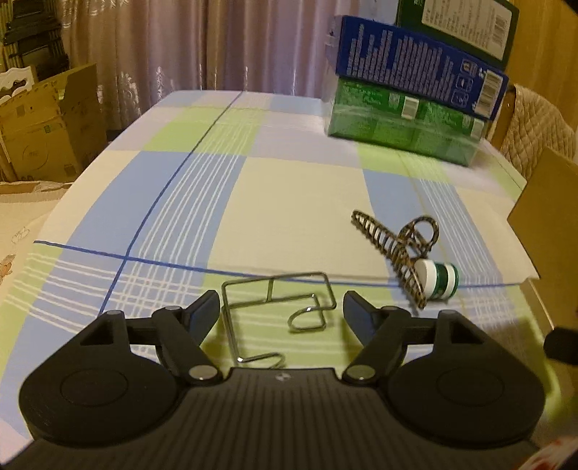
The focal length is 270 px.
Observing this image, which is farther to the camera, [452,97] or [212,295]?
[452,97]

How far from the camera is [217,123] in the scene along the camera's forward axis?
38.7 centimetres

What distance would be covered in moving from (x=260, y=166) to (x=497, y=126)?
2.077 ft

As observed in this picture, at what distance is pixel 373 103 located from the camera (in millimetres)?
336

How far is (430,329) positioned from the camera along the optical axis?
0.278 ft

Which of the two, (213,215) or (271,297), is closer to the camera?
(271,297)

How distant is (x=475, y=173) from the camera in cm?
37.5

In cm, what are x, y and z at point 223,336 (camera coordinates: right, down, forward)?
(-3.9, 6.9, 16.4)

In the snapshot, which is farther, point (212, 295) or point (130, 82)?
point (130, 82)

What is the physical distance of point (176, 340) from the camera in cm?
7.5

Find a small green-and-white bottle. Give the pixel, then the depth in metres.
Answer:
(437,279), 0.180 metres

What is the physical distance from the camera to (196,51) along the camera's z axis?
107.5 cm

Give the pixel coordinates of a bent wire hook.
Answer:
(270, 290)

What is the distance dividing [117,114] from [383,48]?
5.154 feet

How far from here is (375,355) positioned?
69mm

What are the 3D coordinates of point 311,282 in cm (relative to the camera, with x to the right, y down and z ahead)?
(2.2, 3.9, 20.1)

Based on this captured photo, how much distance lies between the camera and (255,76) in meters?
1.176

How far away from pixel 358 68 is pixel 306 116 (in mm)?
147

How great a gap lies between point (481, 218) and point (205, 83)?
1.314 meters
